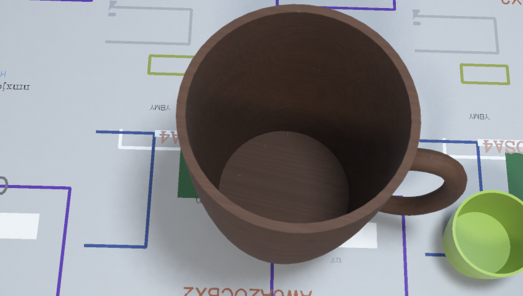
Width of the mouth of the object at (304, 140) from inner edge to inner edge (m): 0.090
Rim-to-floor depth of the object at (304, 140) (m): 0.124
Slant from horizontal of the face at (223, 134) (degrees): 84
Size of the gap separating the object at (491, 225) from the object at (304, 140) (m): 0.015
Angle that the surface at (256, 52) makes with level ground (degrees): 89
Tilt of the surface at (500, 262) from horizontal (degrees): 1
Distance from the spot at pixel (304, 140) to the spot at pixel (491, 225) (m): 0.116
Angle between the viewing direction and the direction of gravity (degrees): 18
